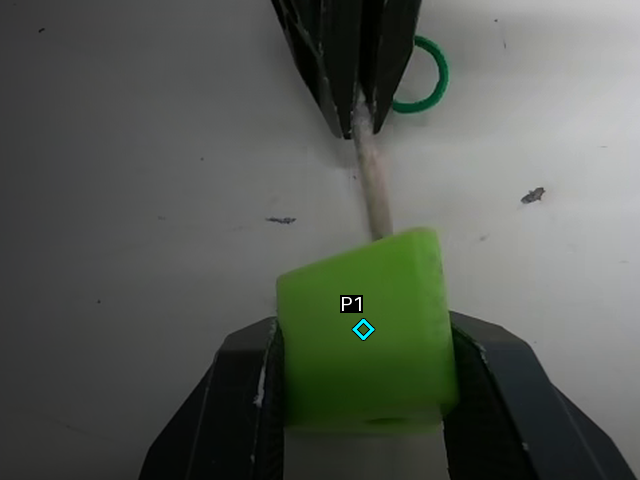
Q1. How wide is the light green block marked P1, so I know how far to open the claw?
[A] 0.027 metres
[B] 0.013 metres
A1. A

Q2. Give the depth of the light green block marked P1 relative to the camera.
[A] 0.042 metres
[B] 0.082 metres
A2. B

